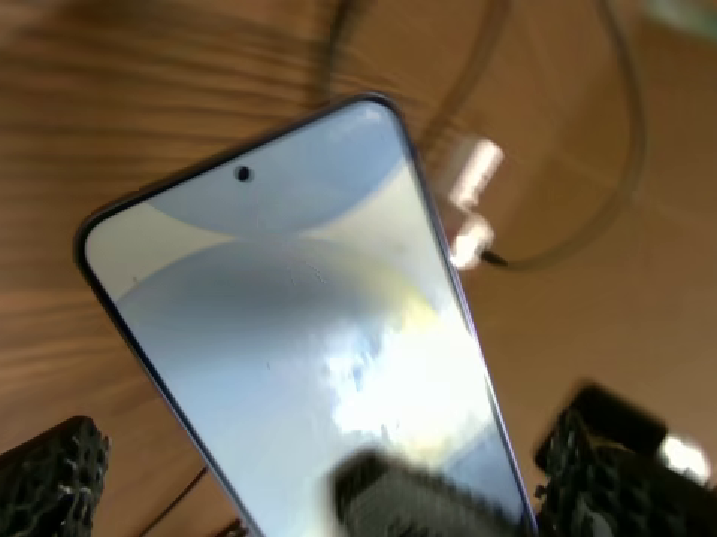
closer one (the surface at (144,464), the surface at (127,355)):
surface at (127,355)
the surface at (602,485)-the surface at (548,87) closer to camera:
surface at (602,485)
est. distance the surface at (300,38) to the surface at (135,379) (mm):
181
range to the surface at (300,38) (mm):
198
